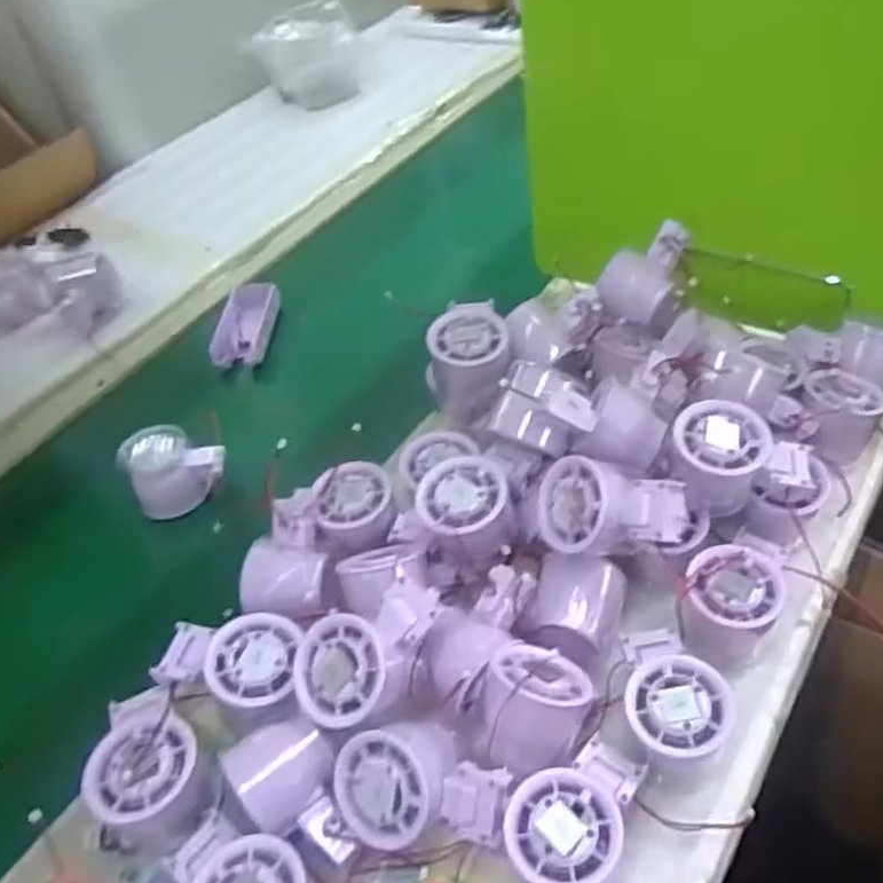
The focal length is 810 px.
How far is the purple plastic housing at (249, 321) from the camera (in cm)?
81.7
